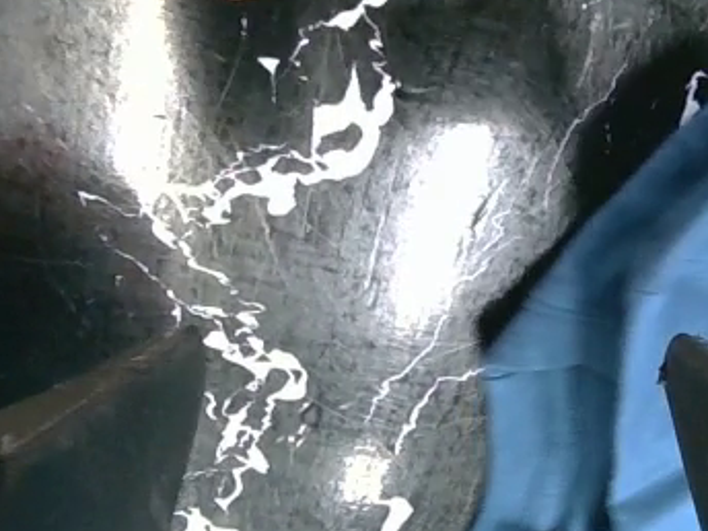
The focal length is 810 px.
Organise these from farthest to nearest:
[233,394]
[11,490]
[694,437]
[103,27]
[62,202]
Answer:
[233,394] → [62,202] → [103,27] → [694,437] → [11,490]

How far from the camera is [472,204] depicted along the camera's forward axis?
0.191 metres

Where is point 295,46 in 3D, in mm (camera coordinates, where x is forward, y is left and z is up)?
(170, 12, 46)

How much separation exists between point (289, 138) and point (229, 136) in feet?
0.043

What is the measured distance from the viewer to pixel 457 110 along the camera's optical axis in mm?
178

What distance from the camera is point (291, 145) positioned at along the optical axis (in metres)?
0.182

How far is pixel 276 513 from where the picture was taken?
245 mm

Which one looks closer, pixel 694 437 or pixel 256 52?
pixel 694 437

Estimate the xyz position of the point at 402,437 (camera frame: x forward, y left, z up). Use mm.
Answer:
(230, -14, -49)

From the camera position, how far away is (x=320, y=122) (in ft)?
0.587

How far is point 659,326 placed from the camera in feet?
0.654

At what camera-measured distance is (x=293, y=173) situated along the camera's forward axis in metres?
0.186

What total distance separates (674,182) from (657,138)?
11 millimetres

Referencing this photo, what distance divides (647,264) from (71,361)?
14.7 centimetres

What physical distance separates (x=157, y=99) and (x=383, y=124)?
0.049m

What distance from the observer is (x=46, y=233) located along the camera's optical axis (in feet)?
0.634

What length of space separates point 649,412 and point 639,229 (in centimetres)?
5.5

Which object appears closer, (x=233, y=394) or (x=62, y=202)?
(x=62, y=202)

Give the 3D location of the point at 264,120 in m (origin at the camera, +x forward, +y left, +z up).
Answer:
(0.179, 0.019, 0.032)

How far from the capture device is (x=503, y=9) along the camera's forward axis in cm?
16.6

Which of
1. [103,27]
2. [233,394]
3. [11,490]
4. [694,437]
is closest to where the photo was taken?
[11,490]

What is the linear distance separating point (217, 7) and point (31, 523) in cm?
10.9
